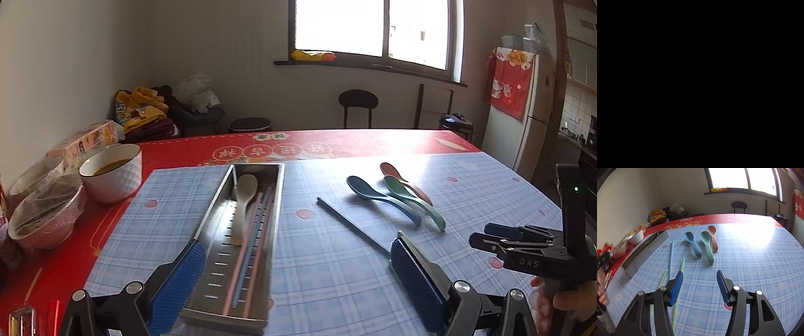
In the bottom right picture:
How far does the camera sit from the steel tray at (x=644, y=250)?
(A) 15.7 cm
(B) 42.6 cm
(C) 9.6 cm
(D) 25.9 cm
D
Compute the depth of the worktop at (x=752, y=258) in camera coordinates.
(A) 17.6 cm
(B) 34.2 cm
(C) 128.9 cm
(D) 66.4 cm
A
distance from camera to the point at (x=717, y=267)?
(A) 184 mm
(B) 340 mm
A
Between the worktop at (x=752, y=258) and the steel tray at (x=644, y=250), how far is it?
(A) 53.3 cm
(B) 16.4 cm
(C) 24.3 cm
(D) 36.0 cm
D
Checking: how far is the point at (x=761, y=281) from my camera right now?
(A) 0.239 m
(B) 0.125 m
B
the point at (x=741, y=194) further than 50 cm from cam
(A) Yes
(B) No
A
